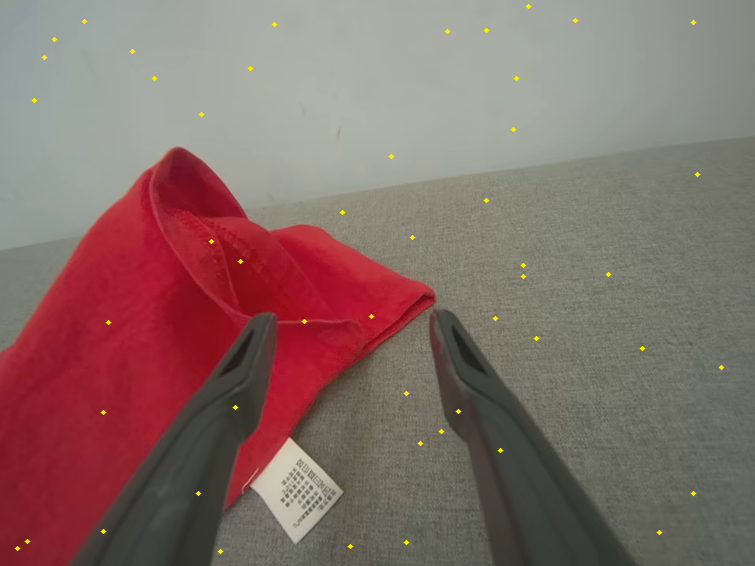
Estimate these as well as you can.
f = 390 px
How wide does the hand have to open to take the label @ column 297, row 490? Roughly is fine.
3 centimeters

